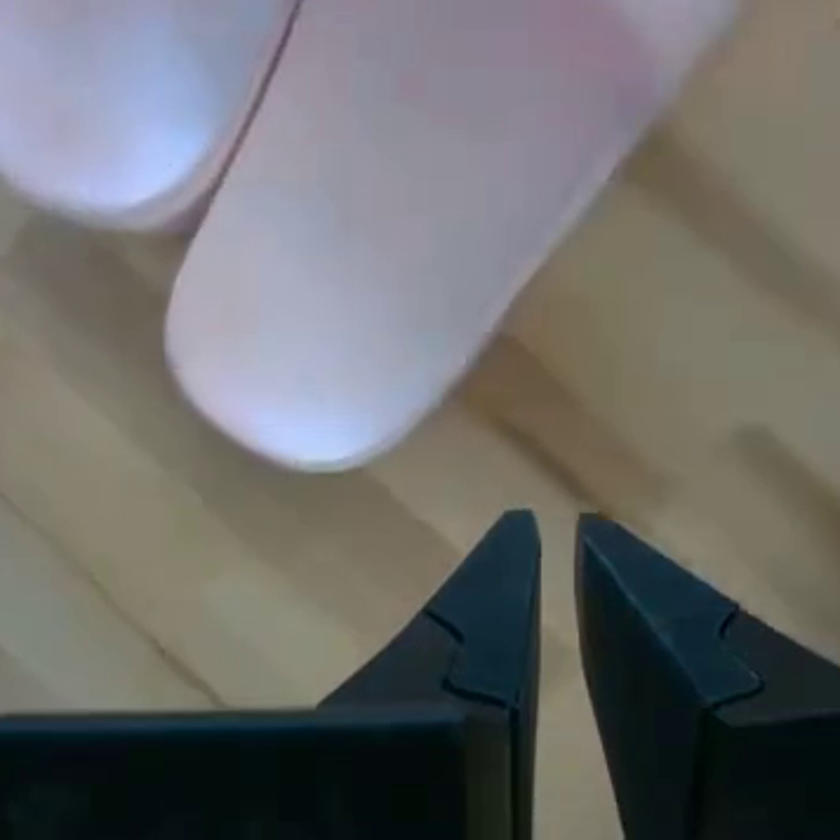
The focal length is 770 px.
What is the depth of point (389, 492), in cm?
23.0
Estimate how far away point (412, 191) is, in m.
0.196
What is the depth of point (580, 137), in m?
0.199
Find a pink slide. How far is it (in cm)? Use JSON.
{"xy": [460, 107], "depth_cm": 19.3}
